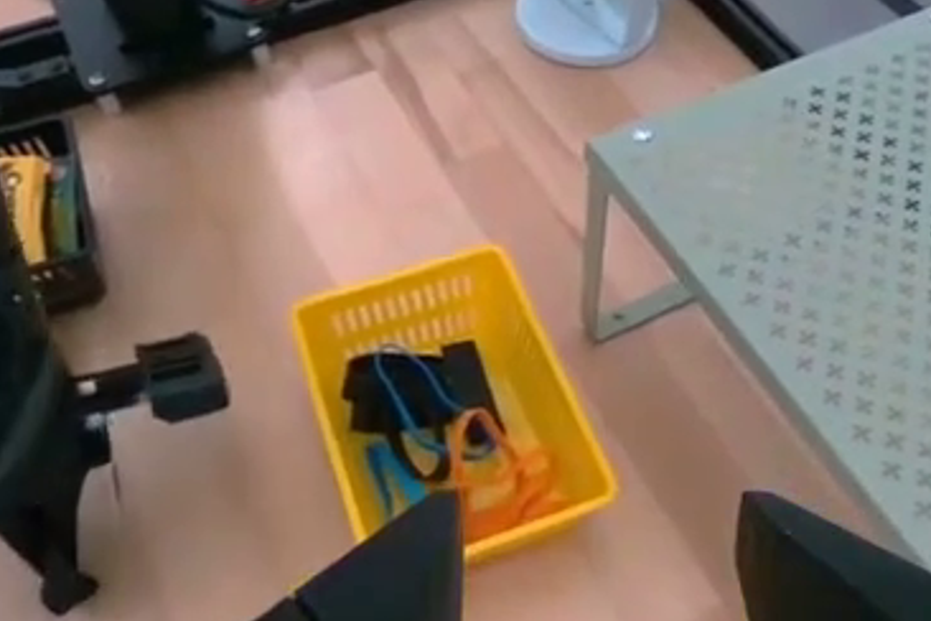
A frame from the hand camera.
<question>How far would the fingers have to move in a straight line to touch the yellow tray at (461, 418)? A rough figure will do.</question>
<answer>0.31 m.</answer>
